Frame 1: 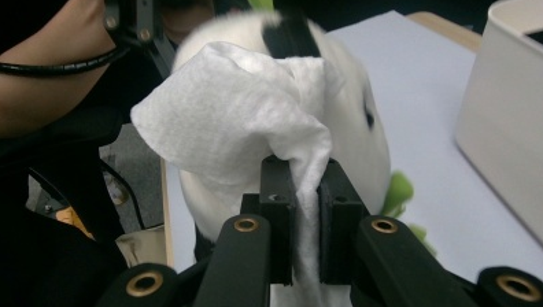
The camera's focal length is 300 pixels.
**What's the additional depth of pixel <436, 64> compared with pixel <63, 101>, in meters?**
It's 0.109m farther away.

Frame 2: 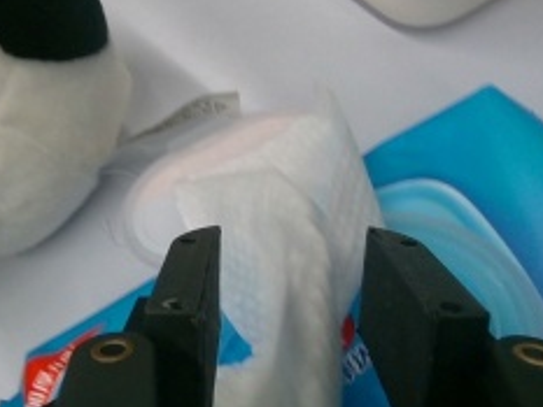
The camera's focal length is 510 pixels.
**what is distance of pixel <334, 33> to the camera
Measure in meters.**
Looks like 0.285m.

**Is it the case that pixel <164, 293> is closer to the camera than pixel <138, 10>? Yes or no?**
Yes.

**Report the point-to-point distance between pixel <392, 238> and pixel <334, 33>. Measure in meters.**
Somewhere around 0.213m.

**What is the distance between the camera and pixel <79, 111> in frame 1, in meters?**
Approximately 0.436m.

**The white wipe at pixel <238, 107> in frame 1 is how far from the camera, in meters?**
Depth: 0.089m.

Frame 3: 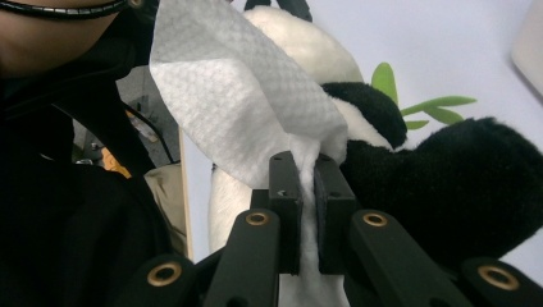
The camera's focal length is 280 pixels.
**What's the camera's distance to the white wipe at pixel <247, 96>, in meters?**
Approximately 0.098m.

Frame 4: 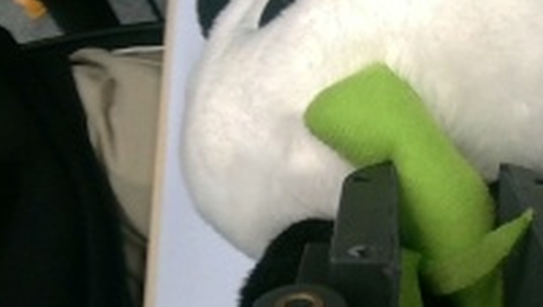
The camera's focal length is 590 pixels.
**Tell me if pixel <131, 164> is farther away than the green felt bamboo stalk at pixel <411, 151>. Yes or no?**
Yes.

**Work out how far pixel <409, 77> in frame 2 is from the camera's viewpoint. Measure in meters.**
The camera is 0.263m from pixel <409, 77> in frame 2.

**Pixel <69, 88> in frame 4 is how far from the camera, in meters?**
The camera is 0.383m from pixel <69, 88> in frame 4.

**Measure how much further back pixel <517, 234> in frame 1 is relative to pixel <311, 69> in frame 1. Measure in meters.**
0.172m, approximately.

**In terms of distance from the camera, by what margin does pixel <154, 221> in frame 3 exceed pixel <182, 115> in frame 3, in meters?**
by 0.251m

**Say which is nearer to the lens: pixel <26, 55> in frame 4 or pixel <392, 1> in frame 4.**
Should be pixel <392, 1> in frame 4.

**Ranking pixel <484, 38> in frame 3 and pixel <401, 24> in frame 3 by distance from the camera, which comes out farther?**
Pixel <401, 24> in frame 3 is further.

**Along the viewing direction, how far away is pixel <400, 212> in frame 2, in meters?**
0.162m, roughly.

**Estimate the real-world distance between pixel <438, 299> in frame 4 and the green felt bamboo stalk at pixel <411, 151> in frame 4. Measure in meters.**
Best guess: 0.027m.

